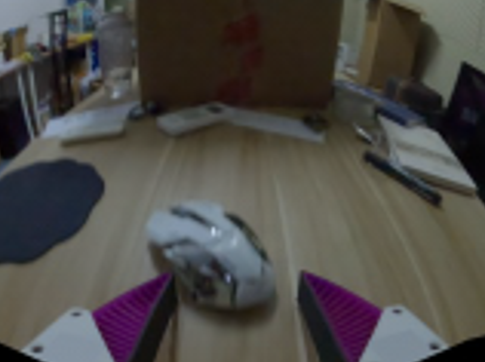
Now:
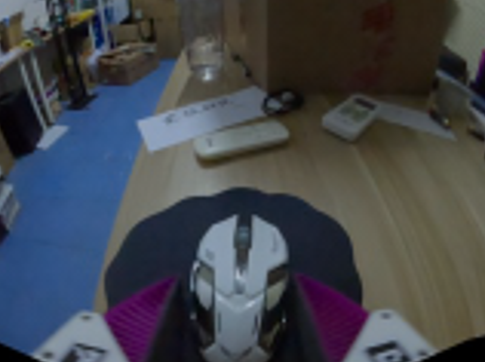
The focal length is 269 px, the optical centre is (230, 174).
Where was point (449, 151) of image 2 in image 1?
[297, 150]
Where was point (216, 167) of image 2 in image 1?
[68, 148]
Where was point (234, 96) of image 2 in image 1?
[119, 107]
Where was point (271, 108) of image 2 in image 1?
[134, 114]
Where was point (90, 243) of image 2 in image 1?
hidden
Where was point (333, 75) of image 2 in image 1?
[197, 87]
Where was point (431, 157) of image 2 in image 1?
[258, 152]
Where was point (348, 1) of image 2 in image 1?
[205, 20]
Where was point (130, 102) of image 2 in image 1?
hidden
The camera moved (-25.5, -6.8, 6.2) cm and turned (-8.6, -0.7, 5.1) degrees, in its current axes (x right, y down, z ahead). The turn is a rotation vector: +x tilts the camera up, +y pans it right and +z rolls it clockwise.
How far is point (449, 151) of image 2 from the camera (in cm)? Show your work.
Same point in image 1: (297, 150)
Lens distortion: too large to triangulate
Estimated depth ~ 32.2 cm
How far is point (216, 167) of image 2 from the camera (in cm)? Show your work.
Same point in image 1: (68, 148)
Lens distortion: too large to triangulate
Estimated depth ~ 31.4 cm
